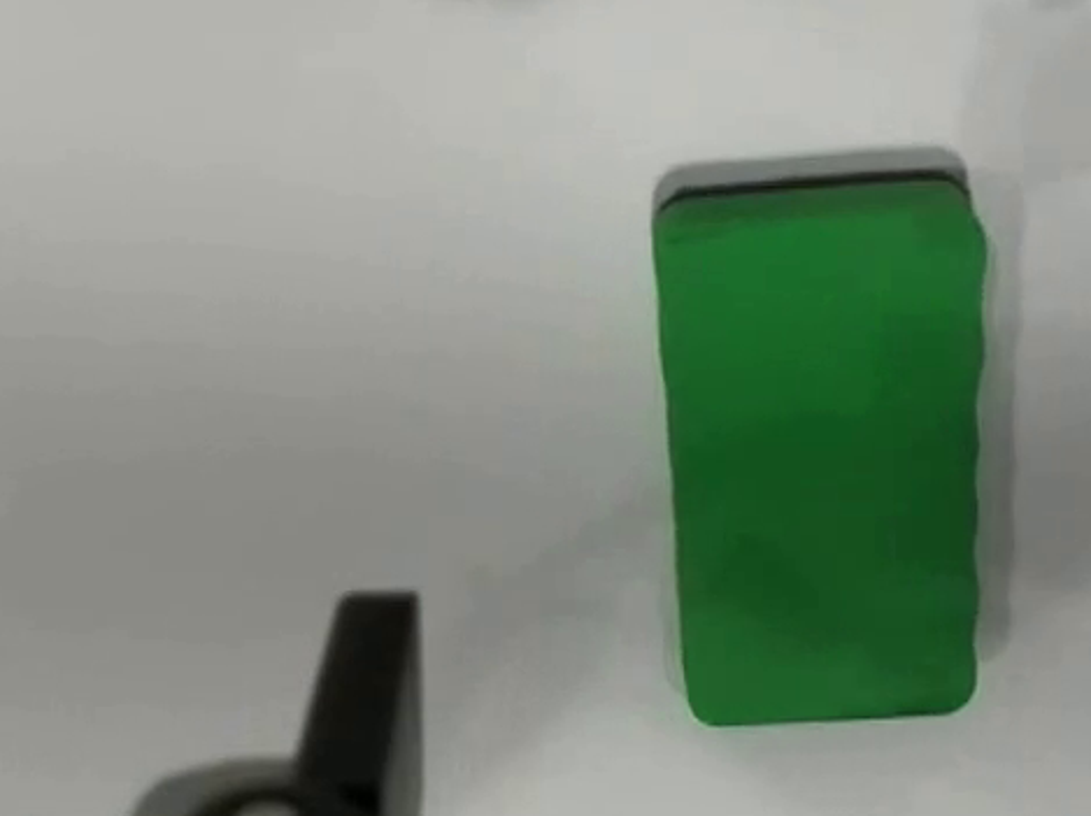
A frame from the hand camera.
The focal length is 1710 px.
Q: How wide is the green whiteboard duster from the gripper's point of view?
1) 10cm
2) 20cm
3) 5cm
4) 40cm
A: 3)
